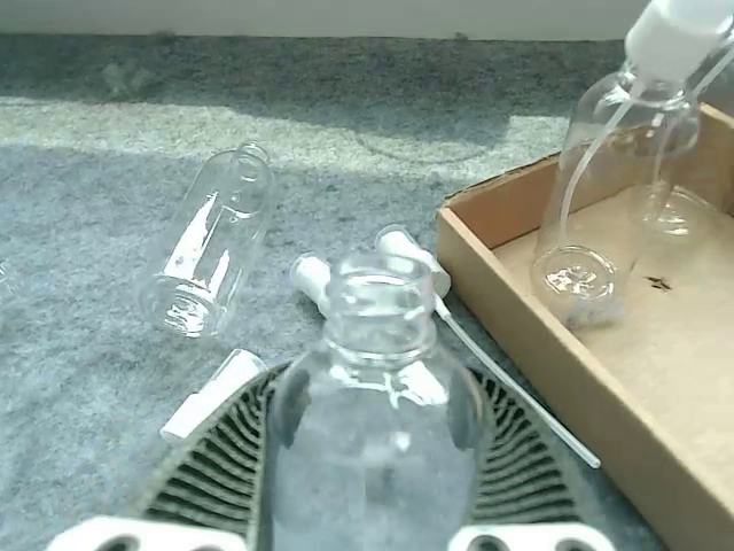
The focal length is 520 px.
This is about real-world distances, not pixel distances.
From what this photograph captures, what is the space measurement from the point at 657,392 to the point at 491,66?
25.9cm

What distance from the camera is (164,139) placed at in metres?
0.334

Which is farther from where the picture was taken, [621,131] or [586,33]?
[586,33]

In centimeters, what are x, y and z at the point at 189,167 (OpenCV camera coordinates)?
(-11.5, -6.6, 31.3)

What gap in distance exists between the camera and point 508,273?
0.191 m

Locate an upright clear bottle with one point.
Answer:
[373,436]

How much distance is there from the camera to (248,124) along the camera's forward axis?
1.115 feet

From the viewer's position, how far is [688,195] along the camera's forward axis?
27.0 centimetres

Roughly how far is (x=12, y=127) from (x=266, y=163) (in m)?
0.191

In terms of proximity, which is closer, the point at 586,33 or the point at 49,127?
the point at 49,127

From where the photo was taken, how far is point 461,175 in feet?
0.966

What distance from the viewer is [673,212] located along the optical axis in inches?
10.33

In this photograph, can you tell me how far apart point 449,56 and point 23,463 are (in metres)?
0.351

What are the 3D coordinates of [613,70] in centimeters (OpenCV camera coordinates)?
(16.0, -14.1, 35.6)

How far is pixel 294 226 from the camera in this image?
0.274 m

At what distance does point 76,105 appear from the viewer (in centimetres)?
36.8

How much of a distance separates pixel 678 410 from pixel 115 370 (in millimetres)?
227
